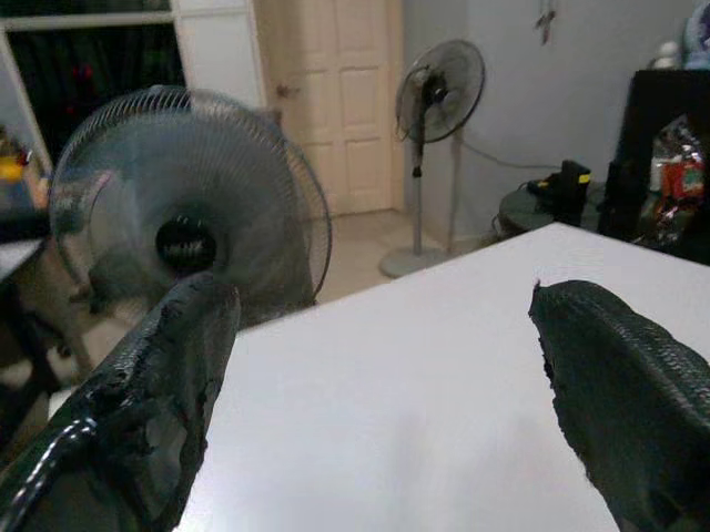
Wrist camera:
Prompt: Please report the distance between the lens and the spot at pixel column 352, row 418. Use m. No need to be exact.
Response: 0.32 m.

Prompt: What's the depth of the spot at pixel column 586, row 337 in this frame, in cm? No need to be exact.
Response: 8 cm.

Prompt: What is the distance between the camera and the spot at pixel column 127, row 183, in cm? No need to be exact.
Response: 68 cm.

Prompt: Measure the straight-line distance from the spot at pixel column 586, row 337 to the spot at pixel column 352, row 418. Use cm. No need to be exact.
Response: 26 cm.

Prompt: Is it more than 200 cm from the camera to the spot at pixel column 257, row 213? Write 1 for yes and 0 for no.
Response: 0

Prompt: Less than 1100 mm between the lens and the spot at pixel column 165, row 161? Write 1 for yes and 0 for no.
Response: 1

